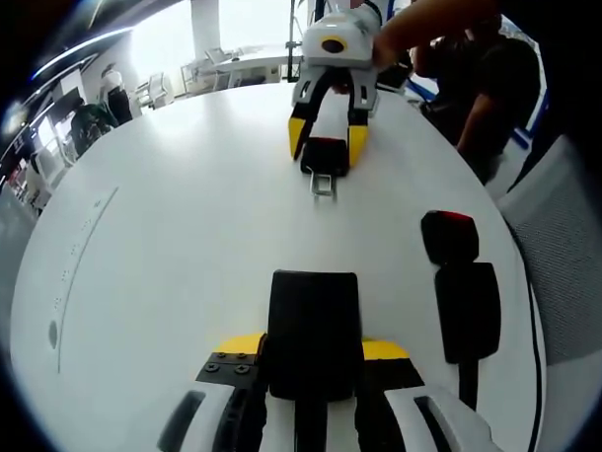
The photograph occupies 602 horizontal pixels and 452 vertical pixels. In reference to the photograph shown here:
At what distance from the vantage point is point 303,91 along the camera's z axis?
21.3 cm

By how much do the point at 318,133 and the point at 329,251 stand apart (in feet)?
0.633

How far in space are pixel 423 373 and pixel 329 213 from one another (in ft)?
0.495

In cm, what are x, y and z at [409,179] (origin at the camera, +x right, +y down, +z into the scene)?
(12.5, -5.6, 21.6)

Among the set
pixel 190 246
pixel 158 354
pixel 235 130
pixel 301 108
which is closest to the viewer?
pixel 158 354

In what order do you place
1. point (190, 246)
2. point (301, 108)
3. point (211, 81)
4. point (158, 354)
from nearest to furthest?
1. point (158, 354)
2. point (190, 246)
3. point (301, 108)
4. point (211, 81)

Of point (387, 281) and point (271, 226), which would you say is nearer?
point (387, 281)

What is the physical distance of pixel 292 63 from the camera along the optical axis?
4.154 ft

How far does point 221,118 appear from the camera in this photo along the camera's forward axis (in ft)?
1.106

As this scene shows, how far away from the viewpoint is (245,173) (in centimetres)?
22.3

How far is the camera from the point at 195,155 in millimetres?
257

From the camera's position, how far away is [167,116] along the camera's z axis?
410 mm

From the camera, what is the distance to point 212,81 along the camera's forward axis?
286.3 centimetres

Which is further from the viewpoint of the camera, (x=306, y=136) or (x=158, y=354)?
(x=306, y=136)

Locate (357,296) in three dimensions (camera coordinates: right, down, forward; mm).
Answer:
(30, 37, 103)

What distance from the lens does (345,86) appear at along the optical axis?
0.237m

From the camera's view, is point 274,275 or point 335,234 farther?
point 335,234

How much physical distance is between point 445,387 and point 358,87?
0.973ft

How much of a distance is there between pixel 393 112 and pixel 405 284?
0.379 metres

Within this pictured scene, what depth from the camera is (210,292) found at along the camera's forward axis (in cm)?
13.9

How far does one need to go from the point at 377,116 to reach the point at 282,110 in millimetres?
175

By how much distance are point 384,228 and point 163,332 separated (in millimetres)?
201

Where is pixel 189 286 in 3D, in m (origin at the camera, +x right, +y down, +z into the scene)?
(-0.087, 0.046, 0.141)
